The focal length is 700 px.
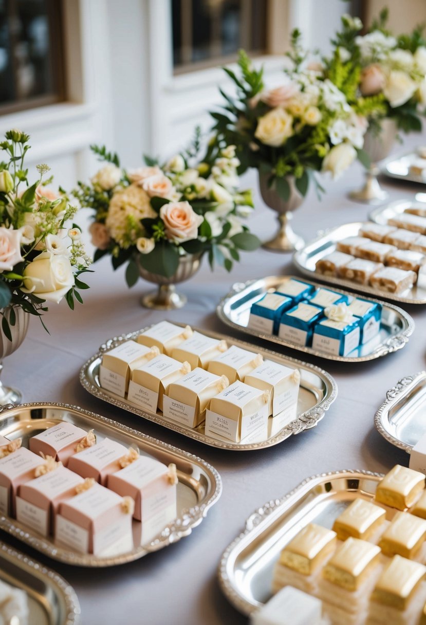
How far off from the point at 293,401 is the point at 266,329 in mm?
263

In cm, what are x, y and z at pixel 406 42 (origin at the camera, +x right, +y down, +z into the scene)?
(63, -88, 230)

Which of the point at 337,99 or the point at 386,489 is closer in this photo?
the point at 386,489

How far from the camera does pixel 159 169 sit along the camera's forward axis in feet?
4.99

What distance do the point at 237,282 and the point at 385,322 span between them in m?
0.39

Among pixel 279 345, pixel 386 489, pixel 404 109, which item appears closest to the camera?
pixel 386 489

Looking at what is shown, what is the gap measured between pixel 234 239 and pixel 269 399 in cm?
51

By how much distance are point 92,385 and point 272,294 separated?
1.47 feet

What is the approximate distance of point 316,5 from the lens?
4.06 m

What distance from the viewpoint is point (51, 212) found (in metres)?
1.09

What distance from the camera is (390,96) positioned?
2.13 meters

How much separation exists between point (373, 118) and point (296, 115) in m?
0.61

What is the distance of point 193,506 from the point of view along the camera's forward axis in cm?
101

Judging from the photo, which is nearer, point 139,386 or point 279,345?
point 139,386

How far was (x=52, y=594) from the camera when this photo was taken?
0.82 m

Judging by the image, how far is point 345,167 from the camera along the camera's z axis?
1.75 m

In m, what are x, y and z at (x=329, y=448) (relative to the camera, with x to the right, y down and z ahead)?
(0.19, 0.22, 1.15)

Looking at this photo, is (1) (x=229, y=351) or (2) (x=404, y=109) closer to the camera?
(1) (x=229, y=351)

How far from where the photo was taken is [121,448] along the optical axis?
1.01m

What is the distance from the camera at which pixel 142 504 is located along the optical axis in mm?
938

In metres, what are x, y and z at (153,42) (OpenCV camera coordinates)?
(-0.24, -1.11, 2.88)

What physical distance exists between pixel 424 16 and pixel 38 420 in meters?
4.03

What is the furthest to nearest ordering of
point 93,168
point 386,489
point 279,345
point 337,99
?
point 93,168, point 337,99, point 279,345, point 386,489
